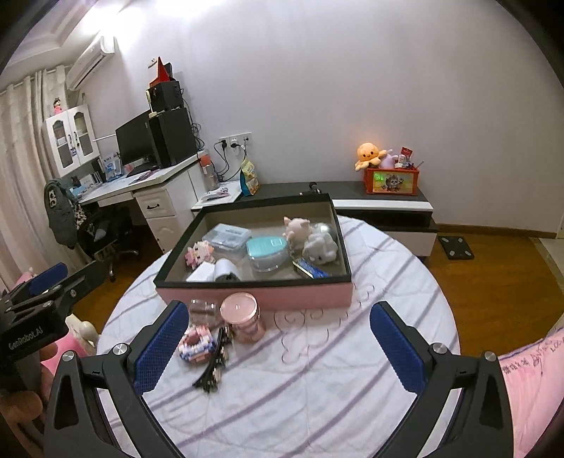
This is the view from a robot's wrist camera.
what's the real distance the spot at pixel [268, 333] to the spot at pixel [367, 271] Answer: The distance is about 17.2cm.
How far into the scene is the spot at pixel [148, 221], counting from the camera? Answer: It's 126.7cm away.
The spot at pixel [430, 262] is how far from the camera? Answer: That's 115.9cm.
Is the separation between the spot at pixel [432, 153] and the camera under 200cm? Answer: Yes.
the spot at pixel [367, 271] further from lens than the spot at pixel [175, 222] Answer: No.
Depth estimate for the spot at pixel [268, 333], please. Answer: It's roughly 25.6cm from the lens.
Work out how far the spot at pixel [409, 197] is from the camera's viewpoint. Answer: 107.7cm or so.
